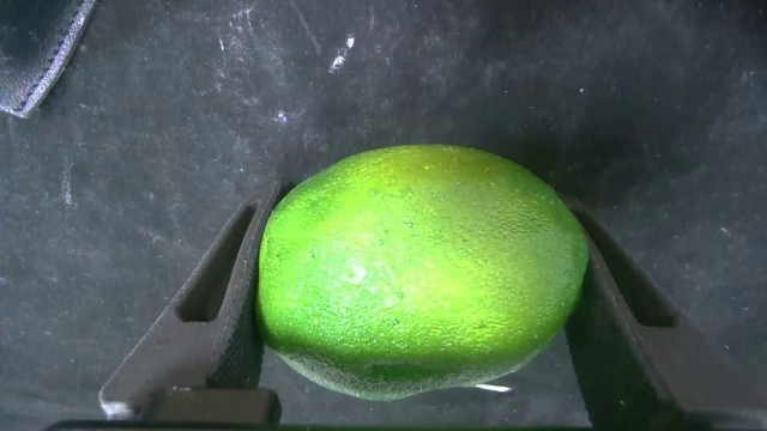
Input: I need the width of the green fruit.
Options: 7.3 centimeters | 3.4 centimeters | 10.7 centimeters | 5.0 centimeters
Output: 7.3 centimeters
Input: Estimate depth: the green fruit.
Options: 12.7 centimeters | 4.3 centimeters | 7.4 centimeters
Output: 7.4 centimeters
